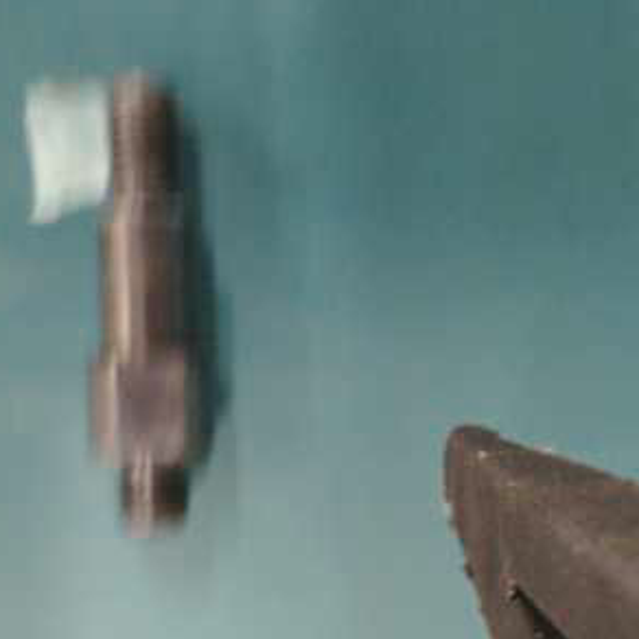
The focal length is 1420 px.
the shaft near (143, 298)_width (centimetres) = 1.2
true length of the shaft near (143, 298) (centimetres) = 7.1
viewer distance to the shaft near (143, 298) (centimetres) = 21.5
